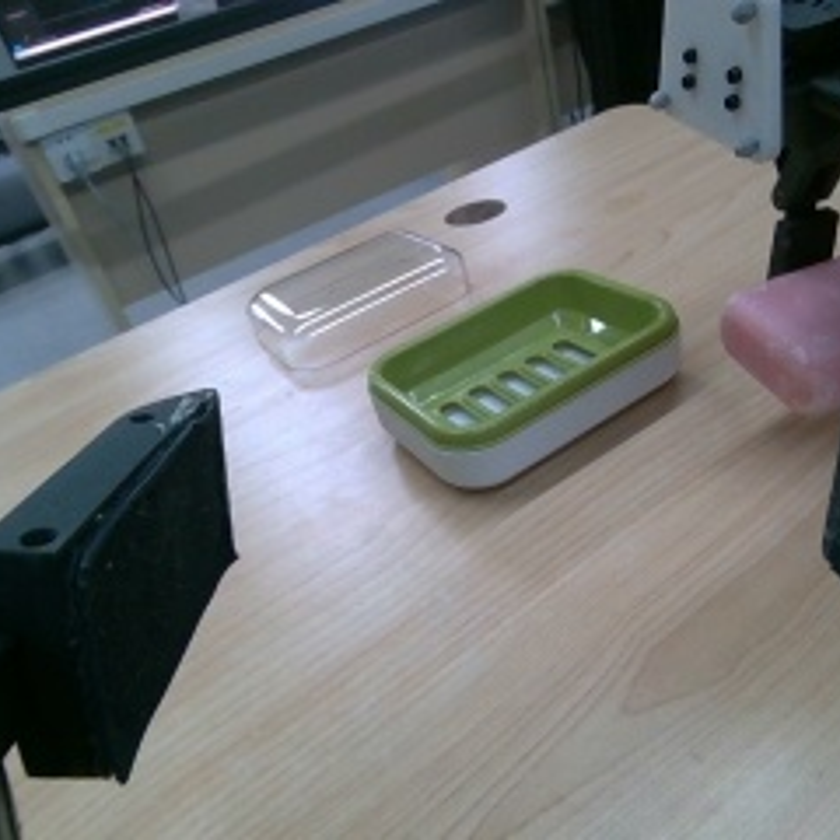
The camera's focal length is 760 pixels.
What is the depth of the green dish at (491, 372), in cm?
35.6
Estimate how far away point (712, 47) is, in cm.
20.3
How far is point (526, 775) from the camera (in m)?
0.22
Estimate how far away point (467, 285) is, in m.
0.49
